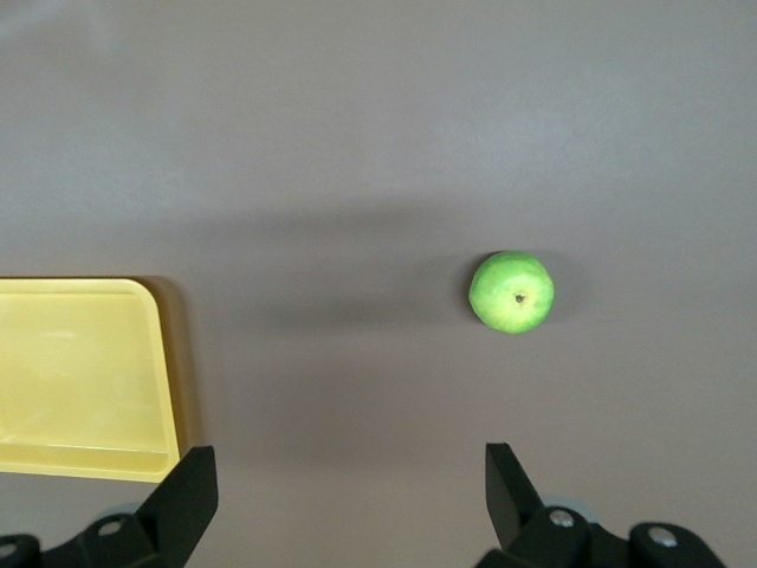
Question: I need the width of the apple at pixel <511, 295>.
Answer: ~7.5 centimetres

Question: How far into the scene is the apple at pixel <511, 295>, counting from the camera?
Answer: ~41.0 centimetres

